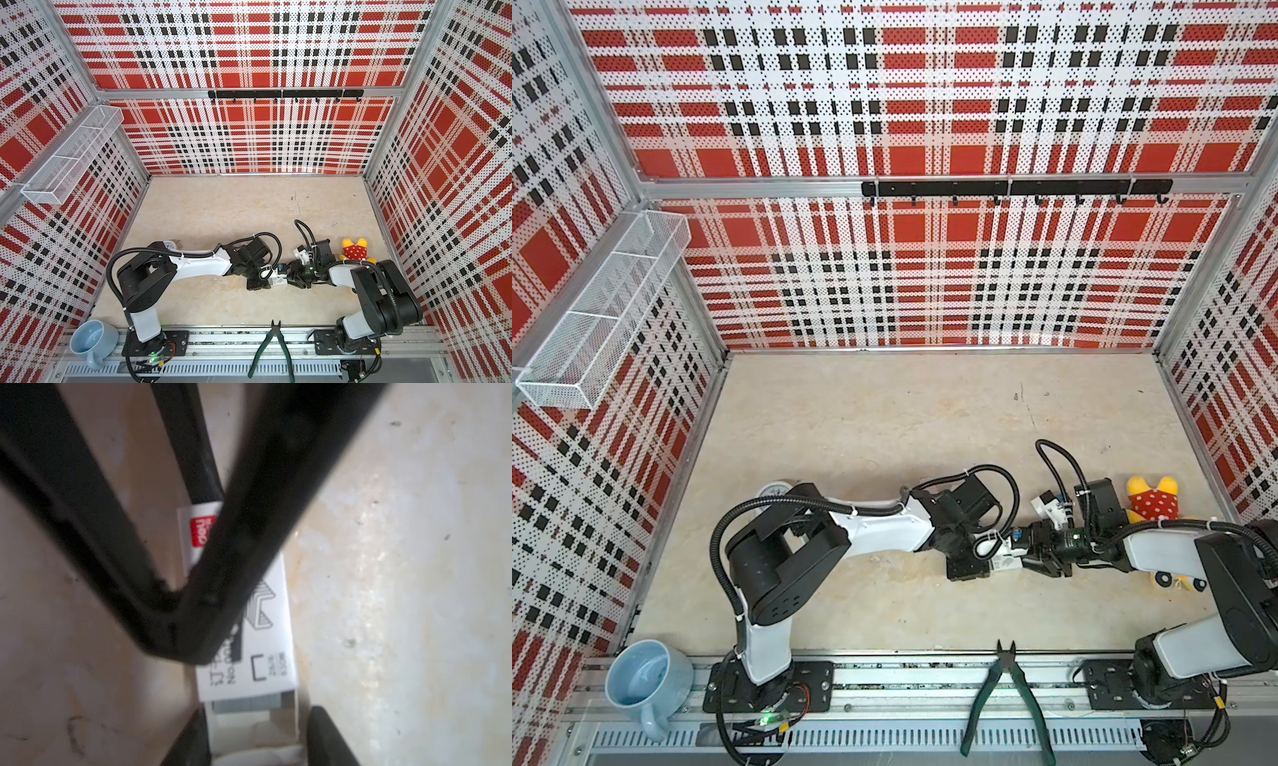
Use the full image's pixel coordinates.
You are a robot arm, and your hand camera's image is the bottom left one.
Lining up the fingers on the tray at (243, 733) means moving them 5 mm to the left and 2 mm down.
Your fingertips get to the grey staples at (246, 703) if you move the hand 4 mm to the left, 8 mm up and 3 mm forward.
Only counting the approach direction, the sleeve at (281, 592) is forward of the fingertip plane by 11 mm.
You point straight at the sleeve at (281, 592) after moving 7 mm to the right and 42 mm up.
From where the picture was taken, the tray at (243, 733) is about 94 mm away.
